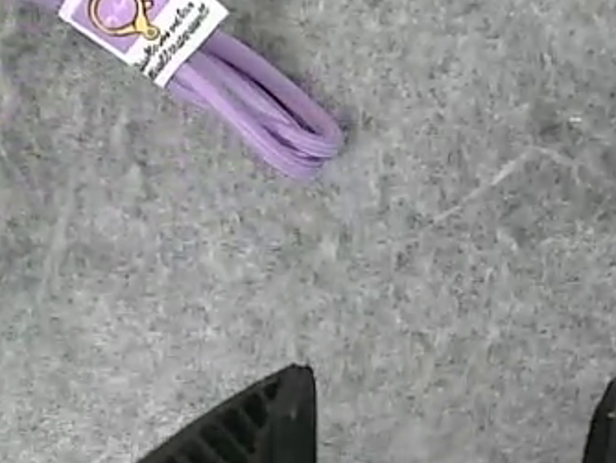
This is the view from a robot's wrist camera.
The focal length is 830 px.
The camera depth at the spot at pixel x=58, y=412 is 25 centimeters.
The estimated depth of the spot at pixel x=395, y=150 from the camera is 23 centimeters.
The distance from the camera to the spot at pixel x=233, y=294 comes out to 24 centimeters.
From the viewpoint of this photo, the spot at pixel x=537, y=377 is 24 centimeters away.
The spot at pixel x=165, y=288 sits 25 centimeters from the camera.
